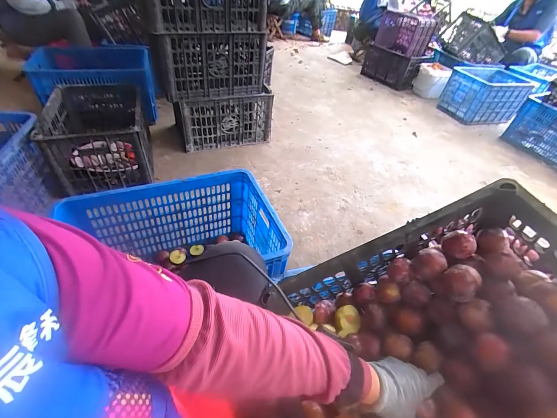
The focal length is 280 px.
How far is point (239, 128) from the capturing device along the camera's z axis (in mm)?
1451

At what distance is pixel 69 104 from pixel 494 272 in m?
1.61

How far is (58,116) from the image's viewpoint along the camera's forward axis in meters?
1.08

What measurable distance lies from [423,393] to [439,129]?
61.42 inches

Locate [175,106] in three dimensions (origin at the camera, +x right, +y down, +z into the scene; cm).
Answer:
(-43.6, -43.6, 119.4)

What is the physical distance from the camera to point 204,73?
1314mm

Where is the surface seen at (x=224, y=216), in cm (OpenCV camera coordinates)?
(-19.1, 2.8, 100.0)

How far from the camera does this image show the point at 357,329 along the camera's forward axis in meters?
0.57

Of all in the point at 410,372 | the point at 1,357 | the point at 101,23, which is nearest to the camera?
the point at 1,357

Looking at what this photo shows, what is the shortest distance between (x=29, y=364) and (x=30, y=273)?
49 mm

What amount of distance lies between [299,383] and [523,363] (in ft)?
1.11

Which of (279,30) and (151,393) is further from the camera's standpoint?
(279,30)

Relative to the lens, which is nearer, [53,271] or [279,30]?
[53,271]

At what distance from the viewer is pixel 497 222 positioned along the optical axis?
1.626ft

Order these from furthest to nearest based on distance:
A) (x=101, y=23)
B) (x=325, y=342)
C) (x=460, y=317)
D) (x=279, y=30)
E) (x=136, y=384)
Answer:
(x=101, y=23) > (x=279, y=30) > (x=460, y=317) > (x=325, y=342) > (x=136, y=384)

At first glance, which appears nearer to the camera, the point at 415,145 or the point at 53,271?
the point at 53,271

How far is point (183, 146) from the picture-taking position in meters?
1.41

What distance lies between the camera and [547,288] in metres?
0.44

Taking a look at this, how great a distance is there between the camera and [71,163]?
1.02 m

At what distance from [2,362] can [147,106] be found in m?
1.53

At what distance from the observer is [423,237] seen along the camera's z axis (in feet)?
1.77

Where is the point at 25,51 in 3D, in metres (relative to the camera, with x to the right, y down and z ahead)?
(-1.339, -0.832, 1.491)

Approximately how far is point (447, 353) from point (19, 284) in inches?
22.23
